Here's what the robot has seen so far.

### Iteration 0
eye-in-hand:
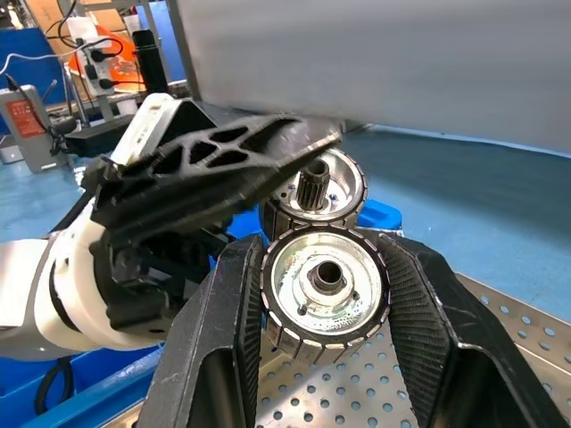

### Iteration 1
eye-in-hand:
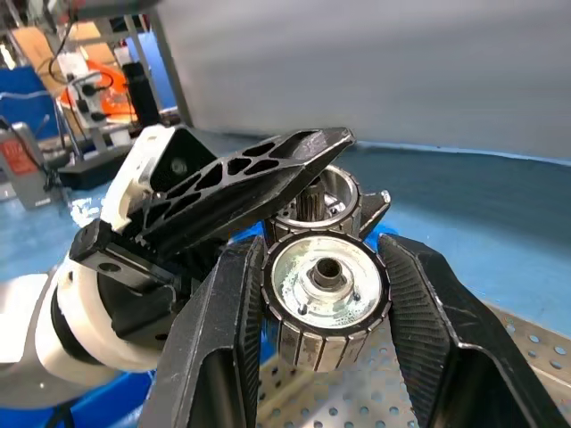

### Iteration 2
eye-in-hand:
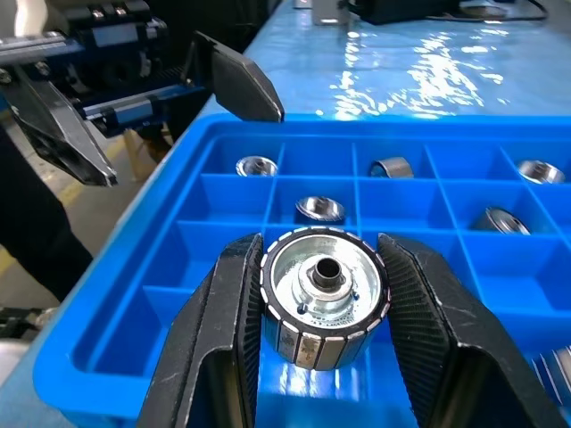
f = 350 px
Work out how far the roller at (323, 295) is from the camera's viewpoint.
0.082m.

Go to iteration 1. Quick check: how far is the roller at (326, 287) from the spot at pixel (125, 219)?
0.091m.

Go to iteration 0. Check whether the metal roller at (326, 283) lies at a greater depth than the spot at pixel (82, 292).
No.

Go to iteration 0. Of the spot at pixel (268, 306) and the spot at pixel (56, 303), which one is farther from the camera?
The spot at pixel (56, 303).

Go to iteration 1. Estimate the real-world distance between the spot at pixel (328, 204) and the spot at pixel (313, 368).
0.051m.

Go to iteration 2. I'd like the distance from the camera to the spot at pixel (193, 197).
0.233m.

